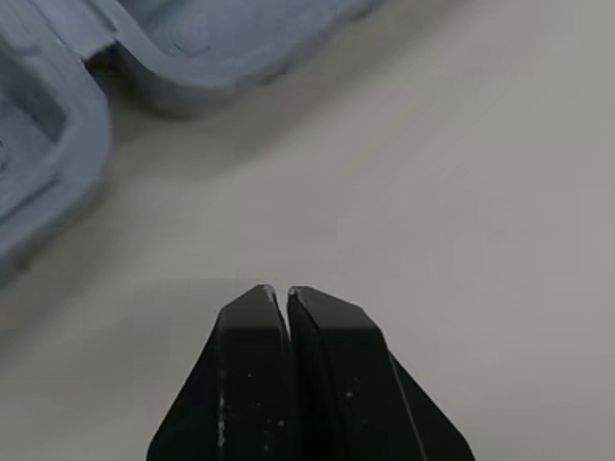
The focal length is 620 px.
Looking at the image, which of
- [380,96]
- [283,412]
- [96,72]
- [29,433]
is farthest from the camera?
[380,96]

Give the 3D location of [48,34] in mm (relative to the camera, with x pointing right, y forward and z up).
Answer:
(-44, 101, 33)

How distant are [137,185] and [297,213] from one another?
32mm

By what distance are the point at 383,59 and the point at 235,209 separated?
4.9 cm

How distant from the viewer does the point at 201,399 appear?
6.7 cm

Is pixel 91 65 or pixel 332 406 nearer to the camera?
pixel 332 406

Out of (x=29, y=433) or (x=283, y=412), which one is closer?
(x=283, y=412)

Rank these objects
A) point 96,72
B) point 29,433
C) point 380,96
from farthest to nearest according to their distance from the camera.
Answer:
point 380,96 > point 96,72 > point 29,433

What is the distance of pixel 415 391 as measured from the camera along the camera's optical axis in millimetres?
71

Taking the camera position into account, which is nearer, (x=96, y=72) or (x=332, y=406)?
(x=332, y=406)

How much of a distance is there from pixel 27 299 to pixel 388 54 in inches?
3.59

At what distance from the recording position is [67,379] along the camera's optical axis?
0.320ft

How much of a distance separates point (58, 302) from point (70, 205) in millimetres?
18

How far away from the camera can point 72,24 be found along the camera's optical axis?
103mm

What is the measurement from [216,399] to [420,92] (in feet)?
0.314

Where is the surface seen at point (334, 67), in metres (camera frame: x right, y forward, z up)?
(0.005, 0.135, 0.035)

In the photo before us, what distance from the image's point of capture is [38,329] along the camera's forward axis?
0.323 ft

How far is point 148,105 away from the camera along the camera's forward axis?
0.383 feet

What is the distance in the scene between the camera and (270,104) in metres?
0.127

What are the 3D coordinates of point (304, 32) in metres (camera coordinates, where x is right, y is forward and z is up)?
(-0.001, 0.121, 0.038)

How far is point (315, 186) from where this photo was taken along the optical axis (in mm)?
126

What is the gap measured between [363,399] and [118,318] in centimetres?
5.4

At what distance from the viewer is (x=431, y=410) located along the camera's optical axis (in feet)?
0.225
